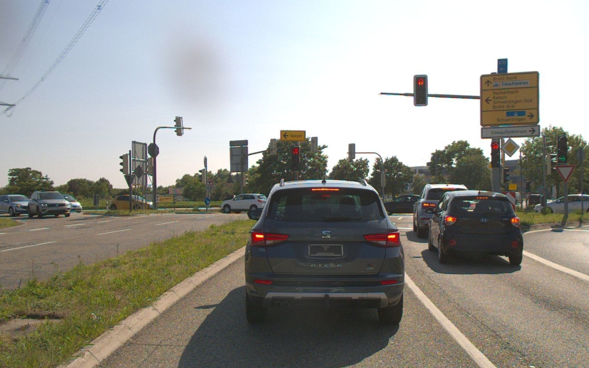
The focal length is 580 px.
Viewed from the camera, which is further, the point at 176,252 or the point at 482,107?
the point at 482,107

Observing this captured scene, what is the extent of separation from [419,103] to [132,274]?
20.6m

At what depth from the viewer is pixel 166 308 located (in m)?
7.34

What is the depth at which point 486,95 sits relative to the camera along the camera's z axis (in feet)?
86.8

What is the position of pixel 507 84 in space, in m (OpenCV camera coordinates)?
(9.54, -4.25, 26.14)

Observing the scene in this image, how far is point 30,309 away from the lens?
21.2ft

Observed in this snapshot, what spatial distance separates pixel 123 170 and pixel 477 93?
809 inches

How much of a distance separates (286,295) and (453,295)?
3347mm

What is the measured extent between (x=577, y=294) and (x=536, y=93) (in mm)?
19075

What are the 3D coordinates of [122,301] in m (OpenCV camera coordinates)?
(-2.04, 1.33, 6.96)

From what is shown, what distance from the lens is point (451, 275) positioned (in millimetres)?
10391

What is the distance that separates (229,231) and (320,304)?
39.3 ft

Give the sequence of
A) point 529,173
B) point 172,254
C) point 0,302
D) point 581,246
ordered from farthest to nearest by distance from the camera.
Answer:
point 529,173 > point 581,246 > point 172,254 > point 0,302

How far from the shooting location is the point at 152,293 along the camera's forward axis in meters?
7.56

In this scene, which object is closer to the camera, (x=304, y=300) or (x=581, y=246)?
(x=304, y=300)

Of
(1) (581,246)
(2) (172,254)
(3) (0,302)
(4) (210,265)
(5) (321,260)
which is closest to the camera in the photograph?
(5) (321,260)

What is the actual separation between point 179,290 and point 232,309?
3.89 ft

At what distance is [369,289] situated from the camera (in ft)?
19.5

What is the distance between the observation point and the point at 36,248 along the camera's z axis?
14.7 metres

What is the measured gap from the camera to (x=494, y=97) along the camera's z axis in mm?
26350

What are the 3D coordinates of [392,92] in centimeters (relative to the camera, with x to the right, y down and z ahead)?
(458, -410, 2743)

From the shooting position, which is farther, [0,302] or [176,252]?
[176,252]

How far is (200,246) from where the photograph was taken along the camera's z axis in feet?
43.9
